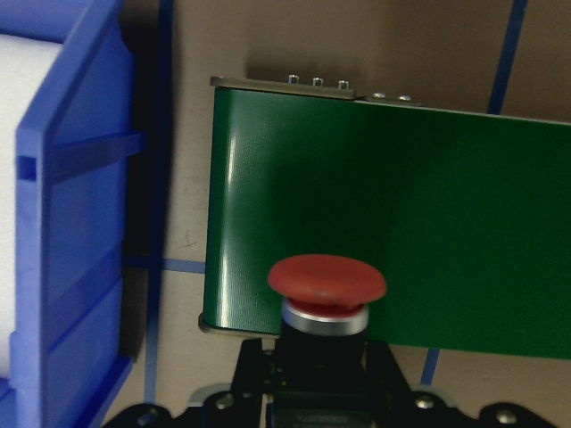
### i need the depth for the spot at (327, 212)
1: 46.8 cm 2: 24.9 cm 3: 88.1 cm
2

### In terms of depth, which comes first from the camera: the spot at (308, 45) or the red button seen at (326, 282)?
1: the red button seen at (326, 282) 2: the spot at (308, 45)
1

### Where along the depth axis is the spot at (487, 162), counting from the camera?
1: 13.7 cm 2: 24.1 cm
2

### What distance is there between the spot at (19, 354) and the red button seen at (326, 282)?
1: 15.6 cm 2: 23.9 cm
1

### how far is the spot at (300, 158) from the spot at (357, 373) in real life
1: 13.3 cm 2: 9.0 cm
1

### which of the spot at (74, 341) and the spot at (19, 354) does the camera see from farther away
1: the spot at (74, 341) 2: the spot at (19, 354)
1

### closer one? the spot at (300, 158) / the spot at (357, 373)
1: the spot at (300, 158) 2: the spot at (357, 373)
2

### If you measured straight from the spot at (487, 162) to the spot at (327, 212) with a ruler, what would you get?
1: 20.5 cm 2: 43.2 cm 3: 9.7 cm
3

